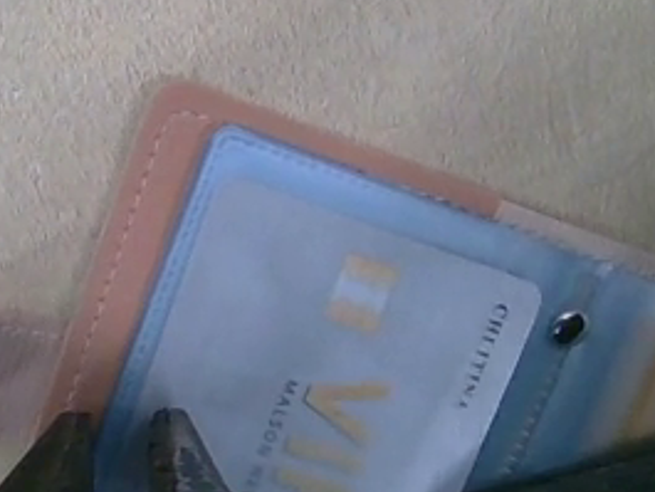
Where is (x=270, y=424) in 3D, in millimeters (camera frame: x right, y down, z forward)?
(-9, 28, 152)

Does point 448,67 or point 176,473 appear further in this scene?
point 448,67

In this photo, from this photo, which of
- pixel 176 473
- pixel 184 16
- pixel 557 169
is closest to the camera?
pixel 176 473

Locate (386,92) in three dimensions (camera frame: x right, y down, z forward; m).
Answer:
(0.009, -0.024, 0.155)

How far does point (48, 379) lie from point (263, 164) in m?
0.048

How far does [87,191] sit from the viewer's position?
144mm

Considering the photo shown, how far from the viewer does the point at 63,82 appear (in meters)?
0.140

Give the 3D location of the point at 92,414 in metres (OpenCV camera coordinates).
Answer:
(-0.037, 0.026, 0.146)

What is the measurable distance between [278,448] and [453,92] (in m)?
0.063

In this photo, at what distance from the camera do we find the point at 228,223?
0.148 m

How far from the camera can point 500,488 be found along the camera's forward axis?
6.51 inches

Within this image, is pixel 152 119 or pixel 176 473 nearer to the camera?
pixel 176 473

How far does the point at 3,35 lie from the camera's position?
0.137 metres

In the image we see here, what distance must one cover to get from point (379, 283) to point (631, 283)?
4.6cm

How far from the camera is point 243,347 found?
150 millimetres

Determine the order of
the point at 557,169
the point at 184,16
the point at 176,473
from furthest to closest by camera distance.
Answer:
the point at 557,169
the point at 184,16
the point at 176,473

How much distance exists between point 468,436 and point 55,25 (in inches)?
3.64

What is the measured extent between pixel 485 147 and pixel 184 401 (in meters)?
0.063

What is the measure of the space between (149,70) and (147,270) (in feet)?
0.100

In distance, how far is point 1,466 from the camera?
0.149 metres

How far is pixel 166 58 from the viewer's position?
0.473 ft

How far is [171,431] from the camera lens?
0.128 metres

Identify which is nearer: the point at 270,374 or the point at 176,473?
the point at 176,473
